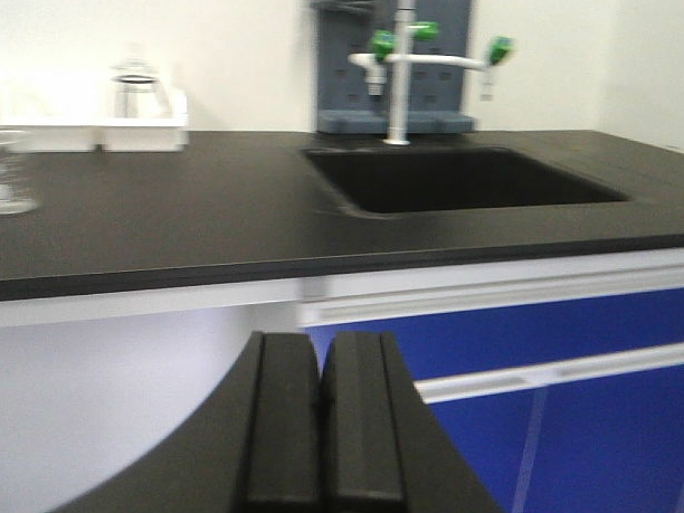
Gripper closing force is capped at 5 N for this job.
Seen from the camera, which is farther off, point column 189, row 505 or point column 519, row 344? point column 519, row 344
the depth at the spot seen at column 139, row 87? ~1080mm
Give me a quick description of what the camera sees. A lab-style bench with a dark countertop, a recessed black sink with a white tap and green knobs, some clear glassware on the left, and dark gripper fingers in the foreground.
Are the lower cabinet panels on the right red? No, they're blue.
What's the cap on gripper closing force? 5 N
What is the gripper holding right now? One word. Nothing
